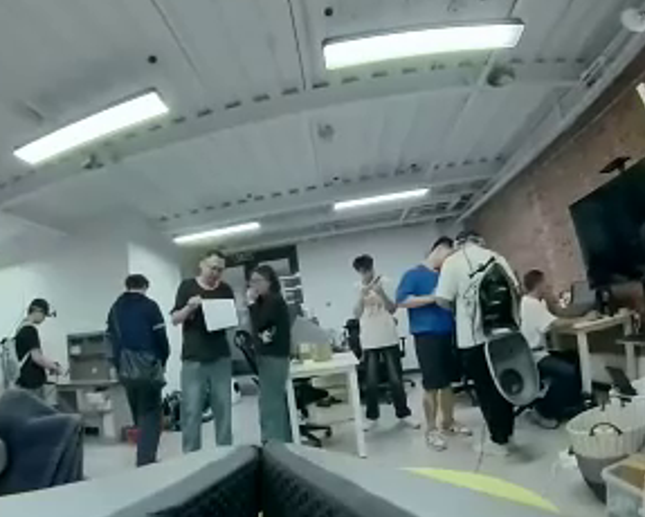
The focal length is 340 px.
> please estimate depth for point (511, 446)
224.5 centimeters.
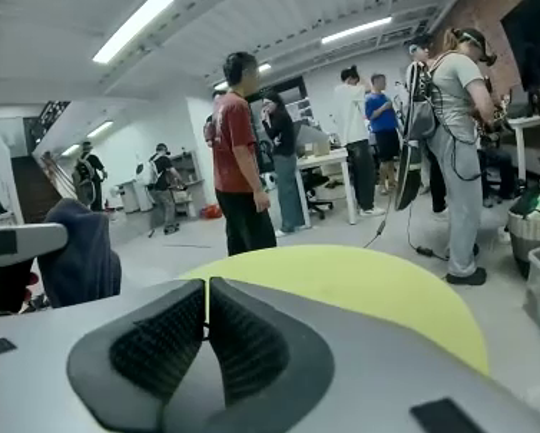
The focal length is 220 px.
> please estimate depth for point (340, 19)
303.8 centimeters.
